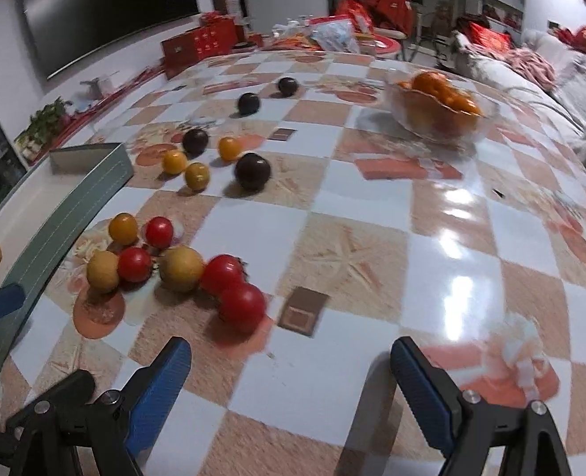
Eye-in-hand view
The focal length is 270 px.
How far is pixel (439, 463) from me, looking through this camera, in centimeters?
7.5
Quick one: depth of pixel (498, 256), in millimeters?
142
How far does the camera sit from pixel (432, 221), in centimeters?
16.3
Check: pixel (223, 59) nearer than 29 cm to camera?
No
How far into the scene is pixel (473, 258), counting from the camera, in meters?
0.142
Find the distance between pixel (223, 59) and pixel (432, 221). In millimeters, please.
565
